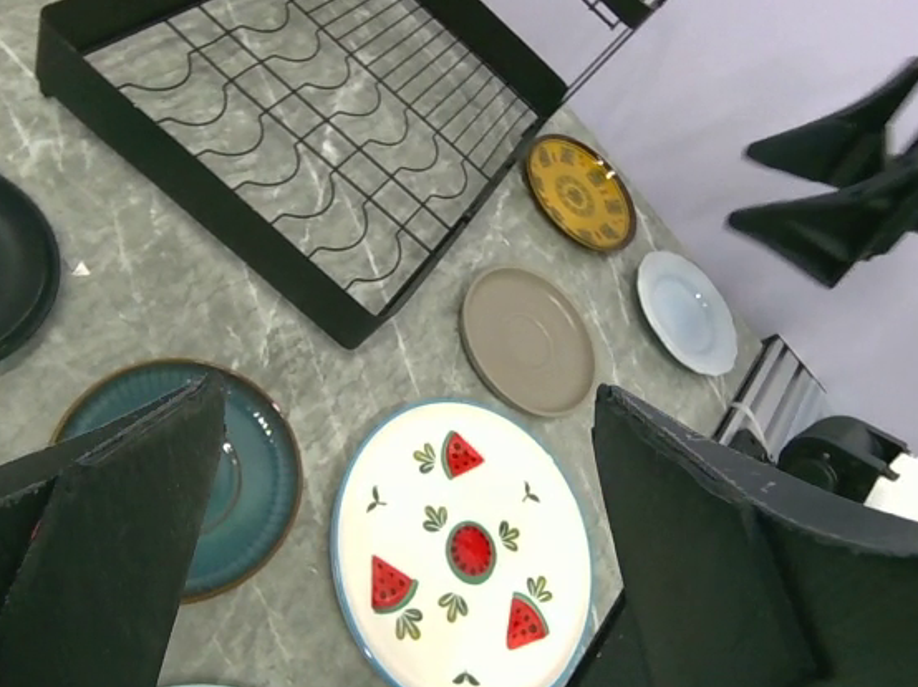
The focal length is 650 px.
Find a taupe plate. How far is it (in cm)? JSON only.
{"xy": [526, 338], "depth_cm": 57.7}
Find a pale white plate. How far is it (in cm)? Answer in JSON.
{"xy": [441, 649], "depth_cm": 40.4}
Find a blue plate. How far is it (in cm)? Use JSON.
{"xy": [254, 504], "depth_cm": 38.8}
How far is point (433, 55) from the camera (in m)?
0.687
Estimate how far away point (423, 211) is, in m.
0.578
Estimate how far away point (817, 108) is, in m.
0.671
